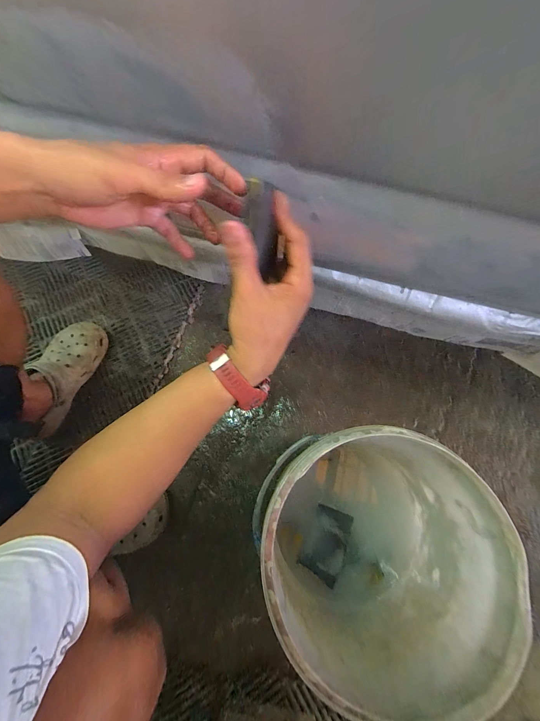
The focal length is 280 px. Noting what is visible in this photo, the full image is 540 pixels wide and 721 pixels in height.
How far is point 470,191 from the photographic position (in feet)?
0.936

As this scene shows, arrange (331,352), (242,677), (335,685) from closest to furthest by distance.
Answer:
(335,685), (242,677), (331,352)

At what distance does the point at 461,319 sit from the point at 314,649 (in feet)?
1.698

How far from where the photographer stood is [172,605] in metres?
0.545

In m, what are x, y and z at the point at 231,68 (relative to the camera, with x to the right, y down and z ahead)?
(-0.032, -0.238, 0.232)

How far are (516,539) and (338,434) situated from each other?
0.222 m

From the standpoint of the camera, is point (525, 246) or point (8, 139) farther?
point (525, 246)

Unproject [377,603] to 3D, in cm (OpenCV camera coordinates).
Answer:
(17.3, 39.4, 43.6)

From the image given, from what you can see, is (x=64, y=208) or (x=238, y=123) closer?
(x=64, y=208)

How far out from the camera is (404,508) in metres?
0.562

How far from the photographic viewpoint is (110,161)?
0.209m

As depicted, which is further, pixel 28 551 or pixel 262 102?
pixel 262 102

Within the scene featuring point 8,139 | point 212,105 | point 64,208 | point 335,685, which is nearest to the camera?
point 8,139

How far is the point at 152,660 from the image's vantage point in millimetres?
232

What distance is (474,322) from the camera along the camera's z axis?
456 mm

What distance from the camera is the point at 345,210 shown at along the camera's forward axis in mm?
333

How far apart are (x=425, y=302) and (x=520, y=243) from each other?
14.9 centimetres

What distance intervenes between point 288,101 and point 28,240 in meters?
0.561

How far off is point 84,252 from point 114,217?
0.414m

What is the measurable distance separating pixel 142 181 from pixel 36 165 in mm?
79

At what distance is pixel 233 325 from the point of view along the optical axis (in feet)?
0.867

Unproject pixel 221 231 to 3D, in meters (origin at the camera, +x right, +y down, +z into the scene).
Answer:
(-0.042, -0.109, 0.237)

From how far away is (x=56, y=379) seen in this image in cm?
58.5
